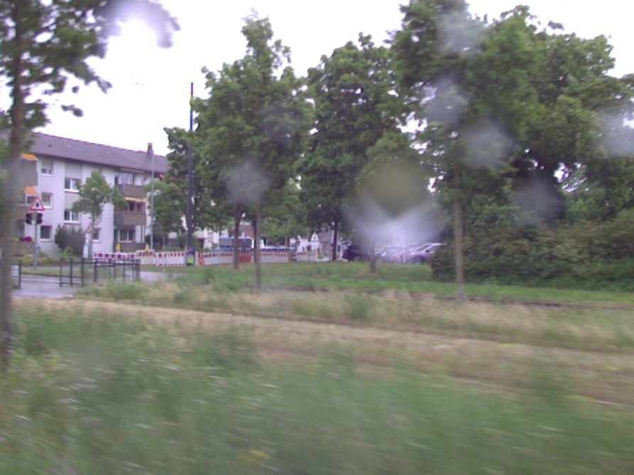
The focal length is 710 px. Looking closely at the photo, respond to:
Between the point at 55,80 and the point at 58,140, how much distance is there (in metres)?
65.4

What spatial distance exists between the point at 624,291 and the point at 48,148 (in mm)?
53930

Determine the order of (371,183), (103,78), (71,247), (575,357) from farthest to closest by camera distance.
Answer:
1. (71,247)
2. (371,183)
3. (575,357)
4. (103,78)

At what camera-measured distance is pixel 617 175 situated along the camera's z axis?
1082 inches

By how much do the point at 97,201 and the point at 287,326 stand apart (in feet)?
147

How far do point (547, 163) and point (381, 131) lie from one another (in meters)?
7.59

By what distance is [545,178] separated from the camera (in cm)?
2797

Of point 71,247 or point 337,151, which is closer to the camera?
point 337,151

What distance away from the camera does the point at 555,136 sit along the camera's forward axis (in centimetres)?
2480

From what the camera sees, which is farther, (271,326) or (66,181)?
(66,181)

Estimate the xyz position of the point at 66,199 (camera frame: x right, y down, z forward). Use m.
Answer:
(-22.35, -3.29, 62.06)

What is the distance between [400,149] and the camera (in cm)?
2614

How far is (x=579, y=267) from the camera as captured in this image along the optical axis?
79.4 feet

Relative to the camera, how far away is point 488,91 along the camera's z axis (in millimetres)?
14217

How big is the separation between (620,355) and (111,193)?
49602mm

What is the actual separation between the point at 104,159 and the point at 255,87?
178 feet

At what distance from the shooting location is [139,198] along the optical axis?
68.7 m

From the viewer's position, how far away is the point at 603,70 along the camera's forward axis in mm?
28848

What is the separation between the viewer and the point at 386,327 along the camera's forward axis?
13.1 metres

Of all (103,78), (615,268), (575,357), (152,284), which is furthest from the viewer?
(615,268)

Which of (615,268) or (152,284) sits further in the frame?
(615,268)

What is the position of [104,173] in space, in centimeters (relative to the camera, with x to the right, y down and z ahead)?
(-2026, -596, 6621)

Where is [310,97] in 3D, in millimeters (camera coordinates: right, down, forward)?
(-176, -3497, 18170)
